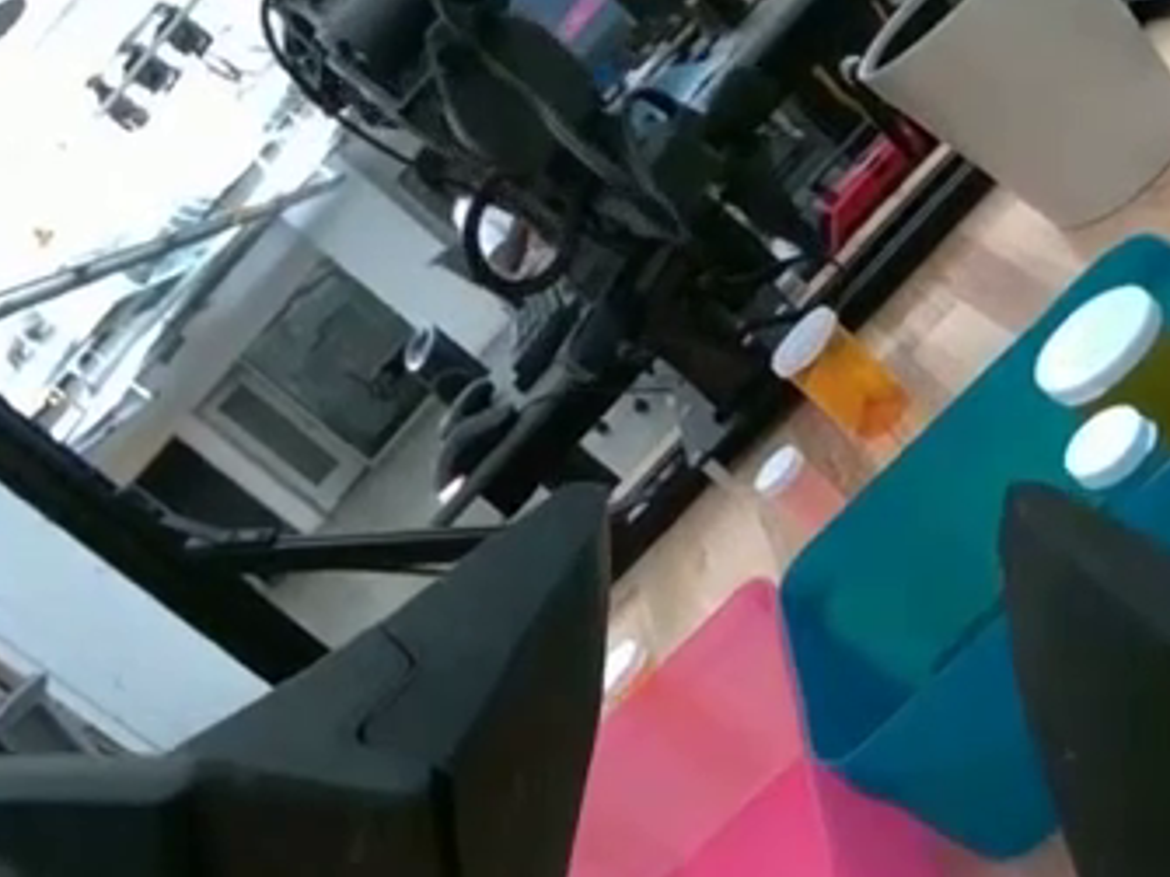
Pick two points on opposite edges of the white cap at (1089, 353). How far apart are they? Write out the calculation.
Actual size ≈ 4.3 cm
Edge pixels: (1051, 393), (1147, 296)
Size in the image = √((1147 − 1051)² + (393 − 296)²) = 136 px
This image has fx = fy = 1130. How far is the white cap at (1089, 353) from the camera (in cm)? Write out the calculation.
Distance from the camera = focal length × actual size / size in the image = 1130 × 4.3 / 136 = 35.7 cm
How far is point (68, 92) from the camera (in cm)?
399.7
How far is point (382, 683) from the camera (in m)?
0.07
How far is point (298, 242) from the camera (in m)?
4.31
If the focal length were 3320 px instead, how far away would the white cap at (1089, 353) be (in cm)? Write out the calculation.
Distance from the camera = focal length × actual size / size in the image = 3320 × 4.3 / 136 = 105.0 cm
